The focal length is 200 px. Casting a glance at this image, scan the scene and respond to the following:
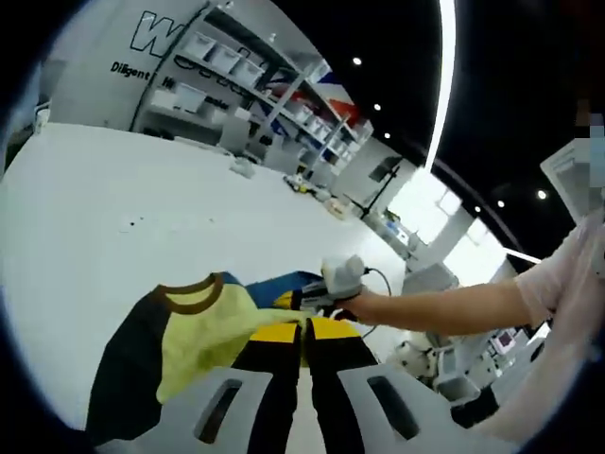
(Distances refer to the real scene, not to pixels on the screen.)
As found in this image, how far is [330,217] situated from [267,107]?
7.722 feet

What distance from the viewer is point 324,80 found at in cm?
316.8

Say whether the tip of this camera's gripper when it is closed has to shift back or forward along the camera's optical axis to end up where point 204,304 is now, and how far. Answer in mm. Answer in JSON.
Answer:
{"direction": "forward", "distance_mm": 159}

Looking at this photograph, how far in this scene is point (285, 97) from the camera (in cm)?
211.8

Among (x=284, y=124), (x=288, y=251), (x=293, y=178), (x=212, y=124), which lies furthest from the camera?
(x=284, y=124)

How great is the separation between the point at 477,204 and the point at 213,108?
246.39 inches

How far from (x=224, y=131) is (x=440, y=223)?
5651 mm

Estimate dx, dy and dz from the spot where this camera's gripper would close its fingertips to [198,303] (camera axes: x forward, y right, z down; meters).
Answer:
(0.153, -0.172, 0.074)

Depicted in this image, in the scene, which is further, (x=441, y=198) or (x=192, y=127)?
(x=441, y=198)

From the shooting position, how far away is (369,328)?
526 millimetres

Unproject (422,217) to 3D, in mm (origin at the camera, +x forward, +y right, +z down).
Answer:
(5090, 3329, -270)

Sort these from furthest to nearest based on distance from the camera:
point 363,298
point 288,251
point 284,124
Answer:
point 284,124 → point 288,251 → point 363,298

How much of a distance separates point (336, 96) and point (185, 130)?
10.563 feet

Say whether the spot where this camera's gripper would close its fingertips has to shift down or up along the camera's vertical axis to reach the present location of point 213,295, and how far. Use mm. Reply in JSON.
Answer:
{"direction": "down", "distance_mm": 68}

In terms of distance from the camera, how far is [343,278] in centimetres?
33.0

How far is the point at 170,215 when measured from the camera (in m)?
0.400

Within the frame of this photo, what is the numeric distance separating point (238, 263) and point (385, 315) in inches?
12.92

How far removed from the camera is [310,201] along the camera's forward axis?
4.270 ft

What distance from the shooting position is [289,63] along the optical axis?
182.2 cm

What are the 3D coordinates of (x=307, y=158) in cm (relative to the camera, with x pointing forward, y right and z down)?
(373.5, 2.9, -131.4)

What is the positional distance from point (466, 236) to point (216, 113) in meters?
6.373

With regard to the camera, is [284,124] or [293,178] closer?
[293,178]

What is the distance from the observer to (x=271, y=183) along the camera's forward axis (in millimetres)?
1097

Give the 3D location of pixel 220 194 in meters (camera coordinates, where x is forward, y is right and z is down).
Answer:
(0.642, -0.294, -0.110)

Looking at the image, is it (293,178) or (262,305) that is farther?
(293,178)

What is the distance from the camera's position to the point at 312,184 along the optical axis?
1.452 metres

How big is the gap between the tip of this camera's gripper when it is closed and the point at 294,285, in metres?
0.373
